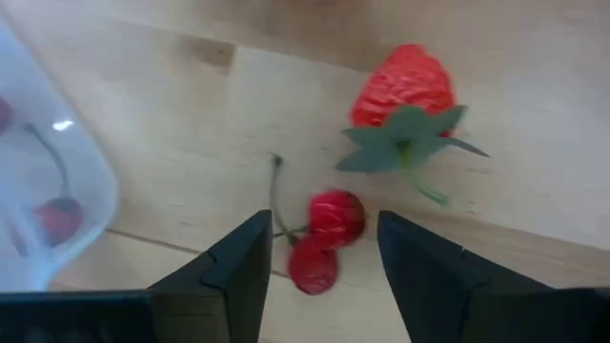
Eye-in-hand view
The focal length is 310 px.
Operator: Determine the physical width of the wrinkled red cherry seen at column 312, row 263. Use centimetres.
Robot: The wrinkled red cherry seen at column 312, row 263: about 2.0 centimetres.
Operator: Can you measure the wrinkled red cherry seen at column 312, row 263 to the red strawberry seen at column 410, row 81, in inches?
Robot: Estimated: 2.8 inches.
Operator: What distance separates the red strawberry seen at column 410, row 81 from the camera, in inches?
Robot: Close to 3.3 inches.
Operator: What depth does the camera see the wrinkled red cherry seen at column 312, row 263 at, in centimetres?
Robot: Somewhere near 11.6 centimetres.
